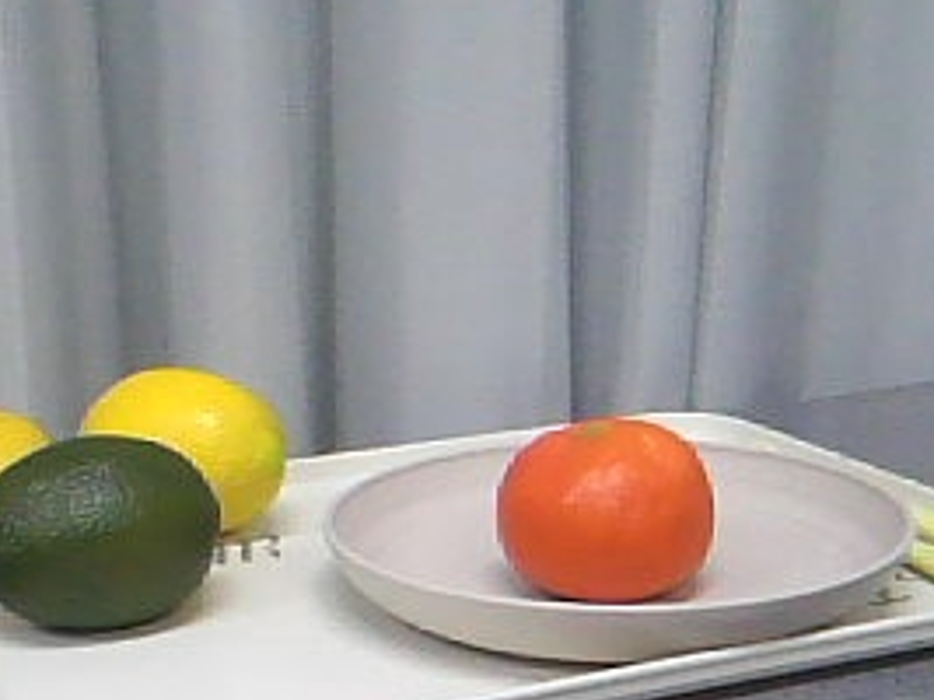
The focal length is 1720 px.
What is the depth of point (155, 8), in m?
0.713
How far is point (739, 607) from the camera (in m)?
0.499
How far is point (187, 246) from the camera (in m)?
0.733
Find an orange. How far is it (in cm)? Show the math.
Pixel: (606, 498)
Edges: (498, 509), (711, 509)
Span in pixels = 711 - 498 = 213 px
True span ~ 6.8 cm
Distance = focal length * true span / span in pixels = 1720 * 6.8 / 213 = 54.9 cm
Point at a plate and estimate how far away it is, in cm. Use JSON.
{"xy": [809, 537], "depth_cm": 62.0}
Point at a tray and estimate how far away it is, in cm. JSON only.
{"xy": [281, 673], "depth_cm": 53.1}
